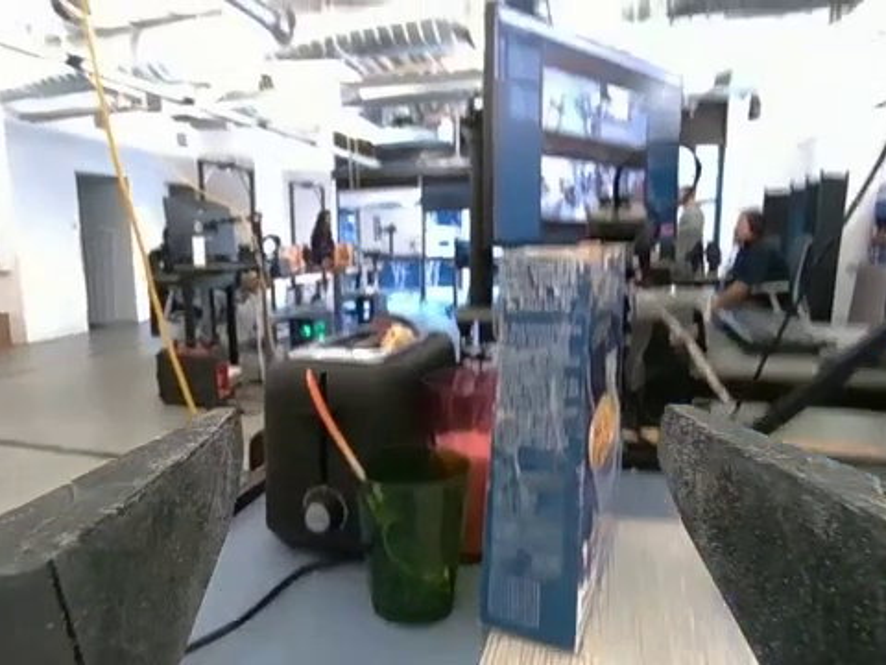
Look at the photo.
Q1. How far is it from the fingertips to the green cup at [414, 536]?
Options: 63 centimeters | 17 centimeters | 9 centimeters | 33 centimeters
A1. 33 centimeters

